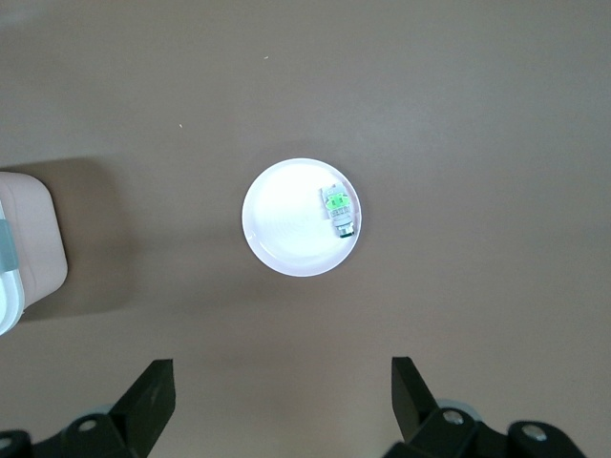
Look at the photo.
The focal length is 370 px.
(1) Does the pink plate near (286, 229) fall at a range of less than 14 in from the camera?
Solution: no
(2) What is the distance between the camera and the spot at pixel (545, 230)?
Solution: approx. 22.9 in
(3) What depth would a depth sensor at the camera report for the spot at pixel (485, 303)?
Solution: approx. 23.7 in
